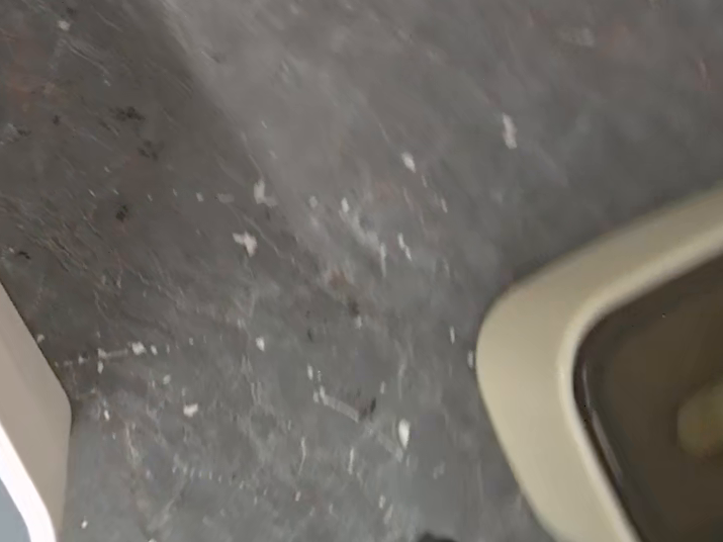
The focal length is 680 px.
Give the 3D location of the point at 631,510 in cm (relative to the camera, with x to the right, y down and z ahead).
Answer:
(9.2, 8.2, 33.0)

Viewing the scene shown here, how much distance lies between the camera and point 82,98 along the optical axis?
31.2 cm

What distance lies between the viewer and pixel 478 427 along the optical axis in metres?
0.380

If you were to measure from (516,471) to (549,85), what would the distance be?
17.6 centimetres

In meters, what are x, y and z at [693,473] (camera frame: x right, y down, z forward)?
(0.115, 0.069, 0.340)

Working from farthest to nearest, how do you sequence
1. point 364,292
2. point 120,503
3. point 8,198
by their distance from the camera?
point 364,292
point 120,503
point 8,198

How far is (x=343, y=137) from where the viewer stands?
359mm

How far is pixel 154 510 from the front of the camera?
32.5 centimetres

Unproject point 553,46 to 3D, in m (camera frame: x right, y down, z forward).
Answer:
(0.090, -0.109, 0.398)

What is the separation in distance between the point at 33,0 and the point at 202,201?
0.130 m

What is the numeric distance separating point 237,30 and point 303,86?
0.141ft

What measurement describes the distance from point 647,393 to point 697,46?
0.185m

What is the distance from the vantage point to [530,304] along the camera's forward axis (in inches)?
13.79

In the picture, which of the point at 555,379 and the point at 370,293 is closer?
the point at 555,379

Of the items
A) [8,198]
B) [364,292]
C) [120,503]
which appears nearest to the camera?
[8,198]

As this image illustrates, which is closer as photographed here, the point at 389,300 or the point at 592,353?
the point at 592,353

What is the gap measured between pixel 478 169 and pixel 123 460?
0.726 feet

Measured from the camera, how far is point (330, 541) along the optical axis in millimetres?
355

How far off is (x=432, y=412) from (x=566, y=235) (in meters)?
0.106

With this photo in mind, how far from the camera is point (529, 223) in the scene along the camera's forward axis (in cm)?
39.2

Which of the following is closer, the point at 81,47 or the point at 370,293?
the point at 81,47

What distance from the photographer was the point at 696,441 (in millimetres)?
341

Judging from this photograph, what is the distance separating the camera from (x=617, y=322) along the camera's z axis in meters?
0.325
